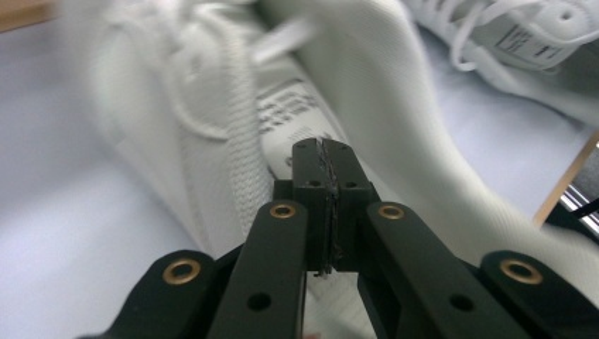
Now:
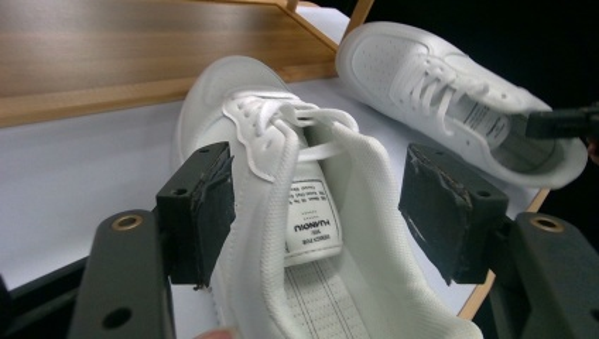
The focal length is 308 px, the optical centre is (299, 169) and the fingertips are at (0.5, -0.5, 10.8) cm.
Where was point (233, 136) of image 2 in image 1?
[136, 60]
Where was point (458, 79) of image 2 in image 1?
out of view
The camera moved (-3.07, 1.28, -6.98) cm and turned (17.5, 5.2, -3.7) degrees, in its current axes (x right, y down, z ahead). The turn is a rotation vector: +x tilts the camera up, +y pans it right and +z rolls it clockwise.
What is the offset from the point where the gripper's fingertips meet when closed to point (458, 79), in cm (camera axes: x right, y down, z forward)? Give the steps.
Same point in image 1: out of view, so can't triangulate
Depth by eye ~ 30.6 cm
Right of the camera = (x - centre x) * depth / focal length = (458 - 299) * 30.6 / 308 = 15.8 cm
Down from the camera = (y - centre y) * depth / focal length = (79 - 169) * 30.6 / 308 = -8.9 cm
From the fingertips = (right, down, depth) - fingertips = (15.8, -8.9, 30.6) - (0.5, -0.5, 10.8) = (15.3, -8.4, 19.8) cm
If I closed now, would that point be between the fingertips? no
